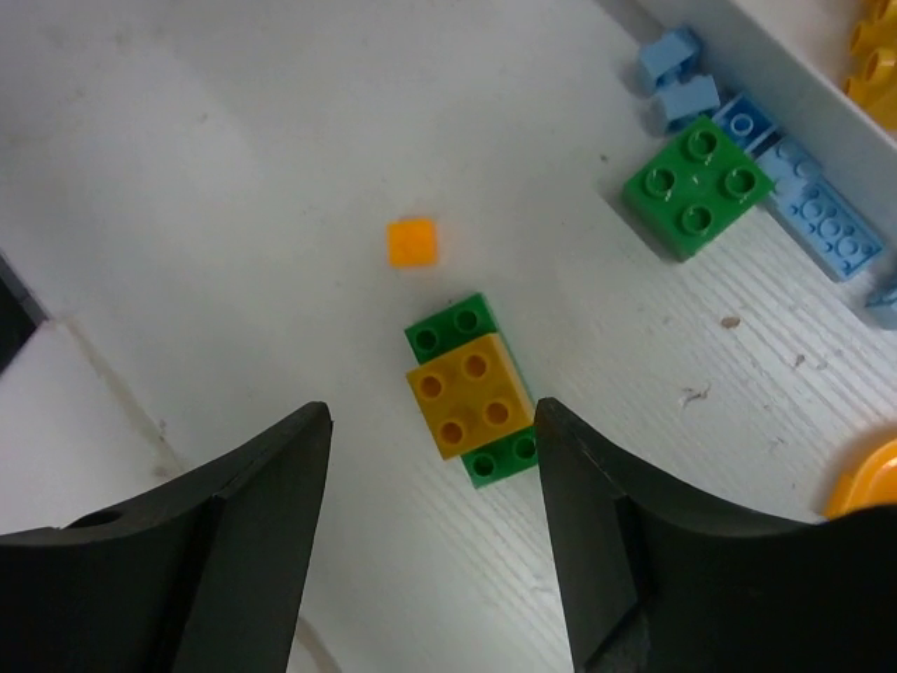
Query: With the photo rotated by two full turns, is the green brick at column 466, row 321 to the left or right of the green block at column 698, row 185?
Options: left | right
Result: left
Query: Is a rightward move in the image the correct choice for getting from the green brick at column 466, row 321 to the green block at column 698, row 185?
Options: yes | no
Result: yes
